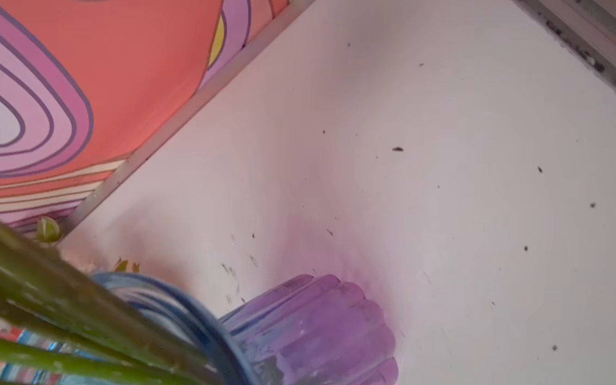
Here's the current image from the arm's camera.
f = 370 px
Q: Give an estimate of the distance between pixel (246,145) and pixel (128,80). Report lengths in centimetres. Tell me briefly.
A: 13 cm or so.
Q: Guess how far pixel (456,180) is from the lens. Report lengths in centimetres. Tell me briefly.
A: I'd say 28 cm.
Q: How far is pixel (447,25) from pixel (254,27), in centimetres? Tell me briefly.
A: 19 cm or so.
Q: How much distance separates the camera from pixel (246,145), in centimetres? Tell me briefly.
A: Maybe 35 cm.
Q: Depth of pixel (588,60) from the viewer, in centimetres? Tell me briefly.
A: Maybe 28 cm.
